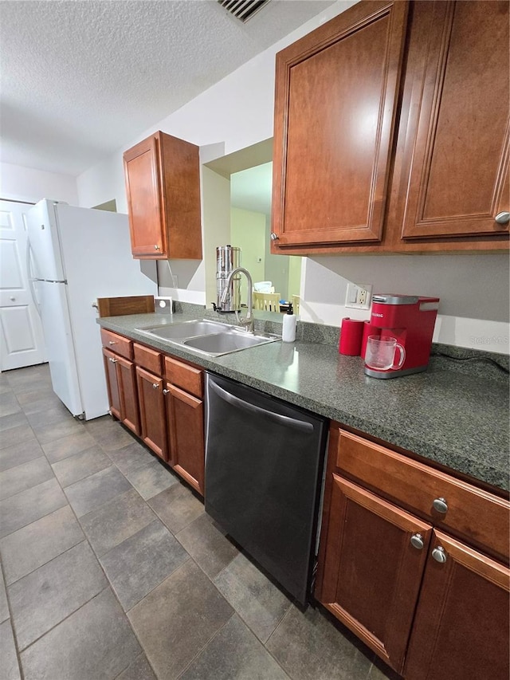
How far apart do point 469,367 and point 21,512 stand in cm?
230

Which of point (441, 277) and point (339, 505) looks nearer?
point (339, 505)

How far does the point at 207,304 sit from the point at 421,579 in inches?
75.5

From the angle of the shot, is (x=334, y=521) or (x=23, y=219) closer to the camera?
(x=334, y=521)

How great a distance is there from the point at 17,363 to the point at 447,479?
4454 mm

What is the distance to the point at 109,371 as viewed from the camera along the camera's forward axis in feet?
7.06

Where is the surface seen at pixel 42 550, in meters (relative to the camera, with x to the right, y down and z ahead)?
(-1.00, 0.99, 1.29)

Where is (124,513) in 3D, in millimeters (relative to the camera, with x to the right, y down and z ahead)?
(-709, 945, 1495)

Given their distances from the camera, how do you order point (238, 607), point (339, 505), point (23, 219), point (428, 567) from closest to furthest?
point (428, 567) < point (339, 505) < point (238, 607) < point (23, 219)

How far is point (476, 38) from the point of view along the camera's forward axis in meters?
0.74

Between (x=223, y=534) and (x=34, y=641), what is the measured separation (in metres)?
0.75

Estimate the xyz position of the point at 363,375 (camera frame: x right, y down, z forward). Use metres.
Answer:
(0.42, 0.13, 1.05)

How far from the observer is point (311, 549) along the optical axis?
37.6 inches

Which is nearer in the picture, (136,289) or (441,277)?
(441,277)

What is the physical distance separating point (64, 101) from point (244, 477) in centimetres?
283

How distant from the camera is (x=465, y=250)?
2.88ft

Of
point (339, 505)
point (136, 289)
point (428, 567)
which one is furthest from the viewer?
point (136, 289)

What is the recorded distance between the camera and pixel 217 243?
220 cm

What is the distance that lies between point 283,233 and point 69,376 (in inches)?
82.0

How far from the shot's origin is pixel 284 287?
21.6 feet

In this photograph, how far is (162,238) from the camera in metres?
1.93

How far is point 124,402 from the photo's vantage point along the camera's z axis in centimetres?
203

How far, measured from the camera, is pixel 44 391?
9.57 feet
